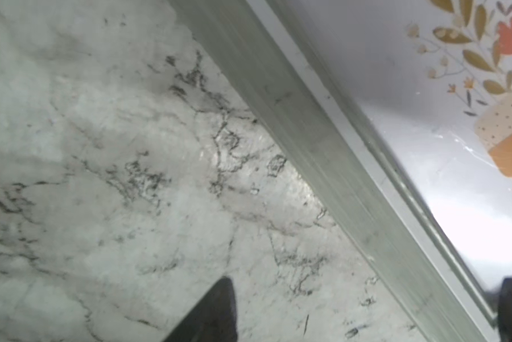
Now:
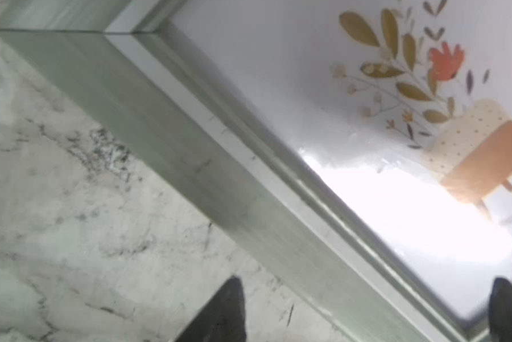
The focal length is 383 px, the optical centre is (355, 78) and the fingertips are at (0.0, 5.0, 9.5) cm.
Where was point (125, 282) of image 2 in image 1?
[158, 296]
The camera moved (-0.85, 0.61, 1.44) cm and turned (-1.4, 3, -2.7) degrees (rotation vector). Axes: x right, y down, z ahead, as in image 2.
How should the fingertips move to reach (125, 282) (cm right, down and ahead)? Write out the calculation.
Same point in image 1: (158, 296)
Lens distortion: small
With the camera's turn undone = (158, 296) rotated by (1.4, -3, 2.7) degrees = (125, 280)
Shift in y = 280 - 282 = -2 px, too small to triangulate
Depth ≈ 13.9 cm
Right of the camera ≈ -8.4 cm
Down from the camera ≈ 6.9 cm
Offset = (right, down, depth) - fingertips = (-8.4, 6.9, 13.9) - (0.0, 5.0, 9.5) = (-8.4, 1.9, 4.4) cm
Between the fingers? no
